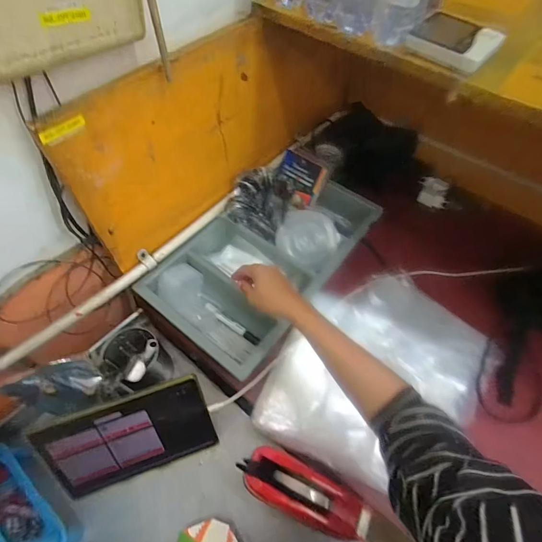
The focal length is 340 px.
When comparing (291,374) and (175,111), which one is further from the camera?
(291,374)

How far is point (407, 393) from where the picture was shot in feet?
1.376

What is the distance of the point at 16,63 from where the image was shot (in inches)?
13.76

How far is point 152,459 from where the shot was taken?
1.924ft

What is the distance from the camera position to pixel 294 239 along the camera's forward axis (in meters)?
0.755

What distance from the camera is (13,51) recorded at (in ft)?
1.111

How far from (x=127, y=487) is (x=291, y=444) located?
0.293 m

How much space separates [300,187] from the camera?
2.647ft

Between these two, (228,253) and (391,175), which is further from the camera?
(391,175)

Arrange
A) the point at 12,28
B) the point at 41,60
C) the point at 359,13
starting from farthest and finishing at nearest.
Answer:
the point at 359,13 → the point at 41,60 → the point at 12,28

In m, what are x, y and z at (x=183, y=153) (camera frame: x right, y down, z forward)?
(-0.155, -0.208, 0.603)

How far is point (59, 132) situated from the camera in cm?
41.1

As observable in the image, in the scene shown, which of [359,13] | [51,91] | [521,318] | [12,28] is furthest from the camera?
[521,318]

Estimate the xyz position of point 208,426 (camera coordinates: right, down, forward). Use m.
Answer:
(-0.106, 0.267, 0.582)

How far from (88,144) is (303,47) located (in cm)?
54.2

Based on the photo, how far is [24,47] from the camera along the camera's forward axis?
34.4 cm

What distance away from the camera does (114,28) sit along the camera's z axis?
0.401 meters

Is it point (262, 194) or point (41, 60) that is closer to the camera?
point (41, 60)

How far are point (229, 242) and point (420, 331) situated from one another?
446 mm

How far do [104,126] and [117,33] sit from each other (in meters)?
0.110

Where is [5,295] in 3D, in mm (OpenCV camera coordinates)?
(-404, 37, 517)

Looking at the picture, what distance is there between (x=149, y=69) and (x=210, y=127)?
164 mm

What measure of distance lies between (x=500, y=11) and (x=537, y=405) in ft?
2.334
